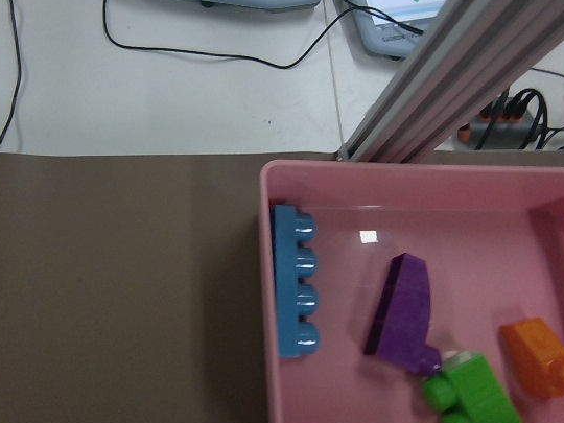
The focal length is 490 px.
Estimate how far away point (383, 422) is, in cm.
41.5
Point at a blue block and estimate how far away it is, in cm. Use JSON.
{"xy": [295, 261], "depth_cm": 41.7}
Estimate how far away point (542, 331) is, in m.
0.433
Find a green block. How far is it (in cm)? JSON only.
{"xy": [467, 392], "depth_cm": 40.1}
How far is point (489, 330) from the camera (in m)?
0.453
